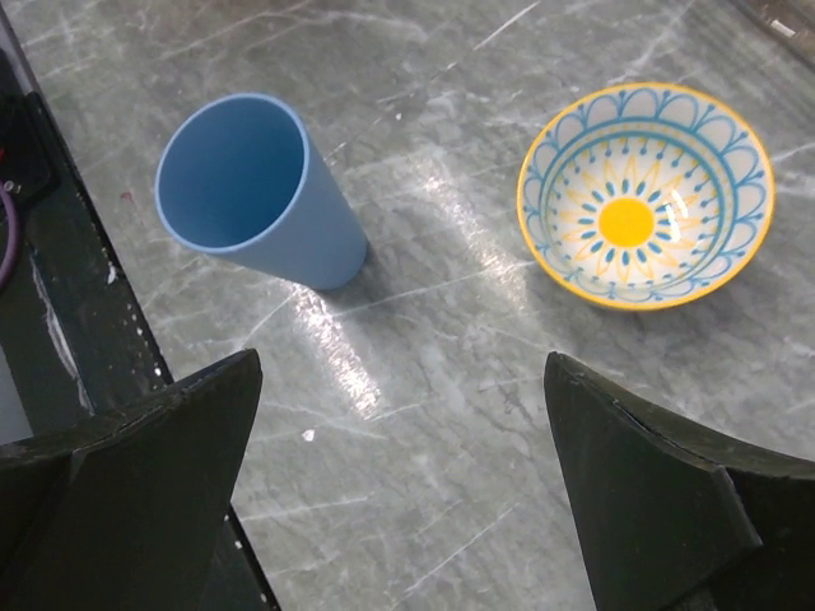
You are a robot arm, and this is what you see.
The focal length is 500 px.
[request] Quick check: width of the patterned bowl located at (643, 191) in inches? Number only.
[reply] 5
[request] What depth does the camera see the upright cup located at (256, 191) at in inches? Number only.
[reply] 13
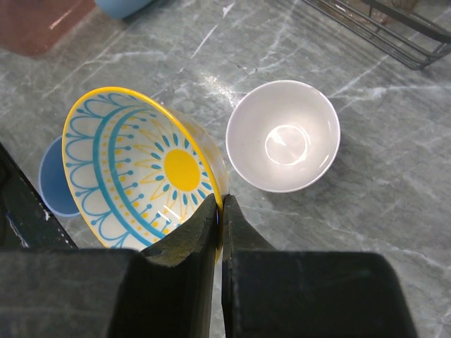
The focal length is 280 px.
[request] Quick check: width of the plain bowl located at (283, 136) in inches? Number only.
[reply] 5
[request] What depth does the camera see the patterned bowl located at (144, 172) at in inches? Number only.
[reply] 8
